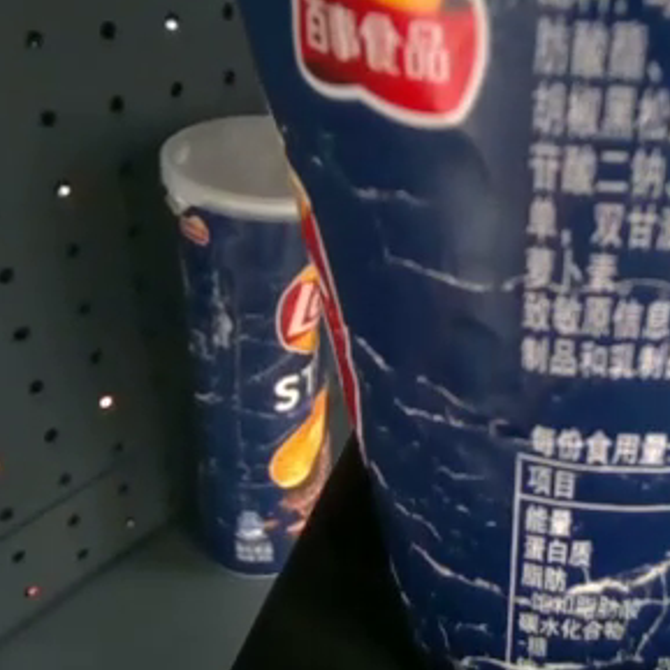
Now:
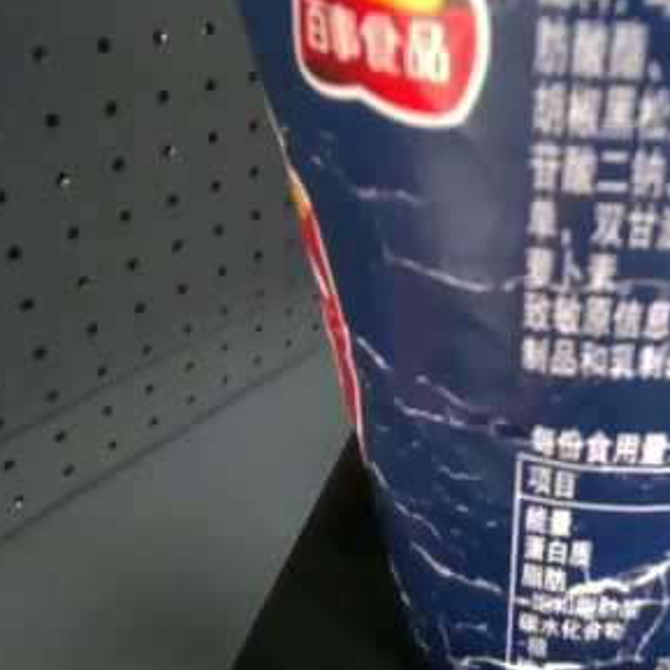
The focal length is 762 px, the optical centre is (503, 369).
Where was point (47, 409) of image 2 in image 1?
[47, 451]
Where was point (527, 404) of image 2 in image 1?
on the gripper
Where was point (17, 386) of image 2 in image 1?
[9, 424]
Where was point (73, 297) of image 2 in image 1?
[73, 323]
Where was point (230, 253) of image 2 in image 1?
hidden
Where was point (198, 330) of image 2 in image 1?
hidden
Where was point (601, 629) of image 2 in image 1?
moved
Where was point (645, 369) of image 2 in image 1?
moved
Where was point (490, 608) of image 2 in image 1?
on the gripper
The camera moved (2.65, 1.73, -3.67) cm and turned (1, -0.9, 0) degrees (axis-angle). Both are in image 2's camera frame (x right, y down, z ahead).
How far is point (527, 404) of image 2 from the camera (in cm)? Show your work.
Match in image 1: it moves with the camera, so can't triangulate
Depth by eye ≈ 5.1 cm
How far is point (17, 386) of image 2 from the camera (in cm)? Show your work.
Match in image 1: (9, 424)
Lens distortion: small
Without the rotation = (9, 424) rotated by (-1, 0.9, 0) degrees = (25, 437)
Parallax in y = 437 − 386 = 51 px
Pixels from centre = 437 − 369 = 68 px
Depth = (focal length × move down − pixels from centre × move ahead) / parallax = (762 × 1.73 − 68 × (-3.67)) / 51 = (1318.26 − (-249.56)) / 51 = 1567.82 / 51 = 30.7 cm
